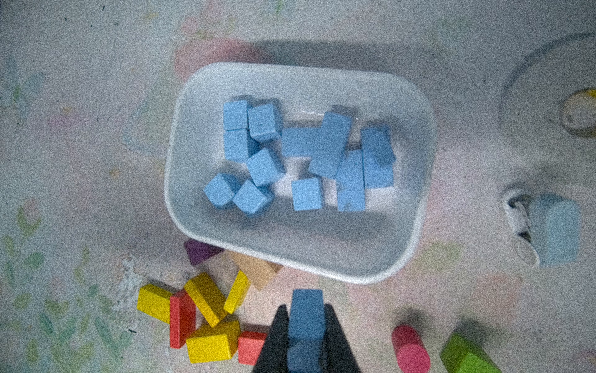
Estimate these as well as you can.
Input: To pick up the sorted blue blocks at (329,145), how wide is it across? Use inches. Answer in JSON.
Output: {"result_in": 1.2}
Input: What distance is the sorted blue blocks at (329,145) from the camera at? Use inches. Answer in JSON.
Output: {"result_in": 8.5}
